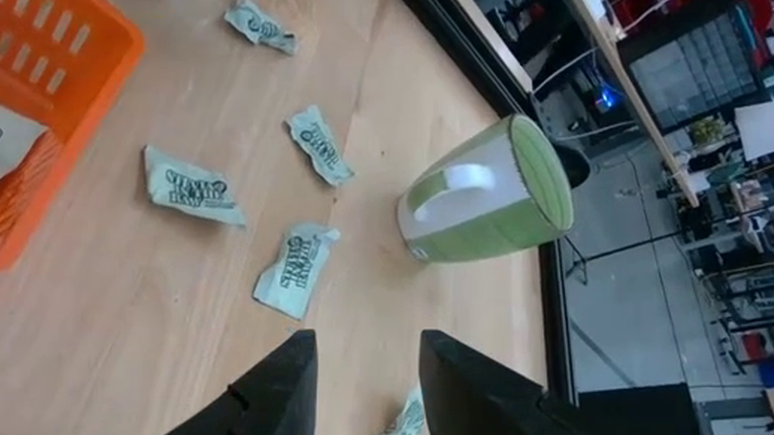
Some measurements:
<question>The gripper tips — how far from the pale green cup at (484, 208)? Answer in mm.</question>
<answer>~226 mm</answer>
